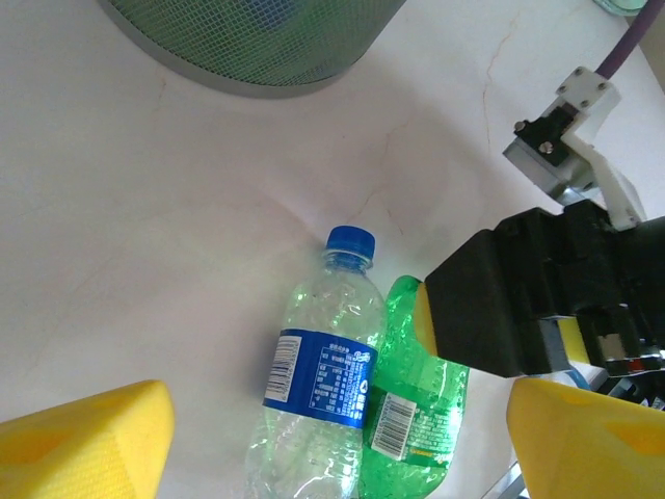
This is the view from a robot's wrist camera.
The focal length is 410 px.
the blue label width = 51 mm
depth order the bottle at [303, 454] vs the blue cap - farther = the blue cap
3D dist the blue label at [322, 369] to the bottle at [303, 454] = 42 mm
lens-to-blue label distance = 204 mm
